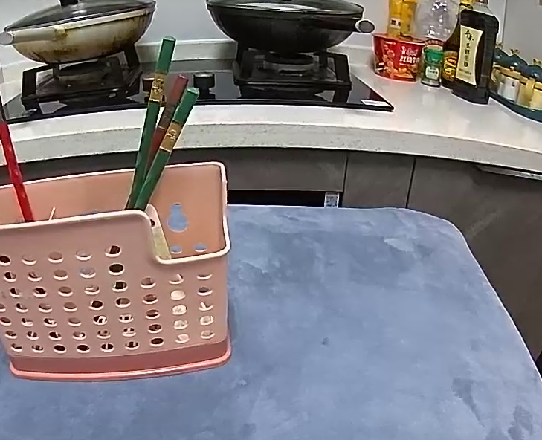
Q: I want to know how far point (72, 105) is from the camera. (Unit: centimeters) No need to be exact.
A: 79
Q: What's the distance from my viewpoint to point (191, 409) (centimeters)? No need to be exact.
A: 31
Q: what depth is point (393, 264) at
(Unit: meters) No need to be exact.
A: 0.48
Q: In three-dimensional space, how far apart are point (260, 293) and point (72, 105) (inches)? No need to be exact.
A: 23
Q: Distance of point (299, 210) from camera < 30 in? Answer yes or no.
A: Yes
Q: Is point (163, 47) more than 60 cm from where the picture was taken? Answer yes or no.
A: No
